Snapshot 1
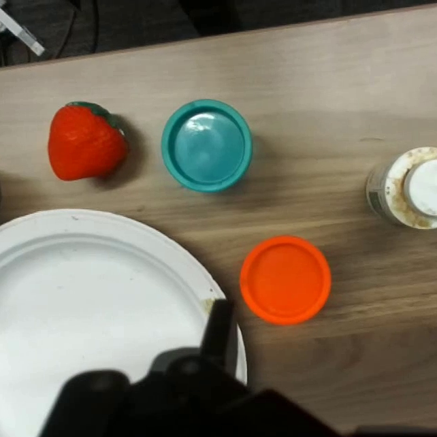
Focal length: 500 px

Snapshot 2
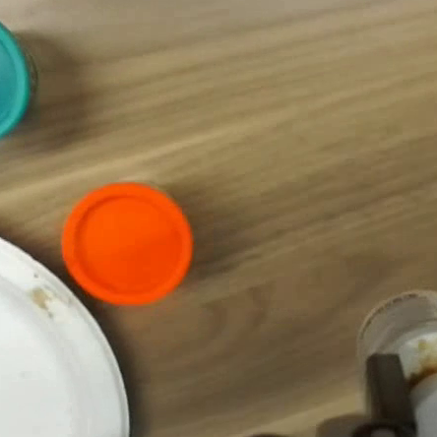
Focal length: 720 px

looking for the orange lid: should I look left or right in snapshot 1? right
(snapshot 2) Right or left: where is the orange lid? left
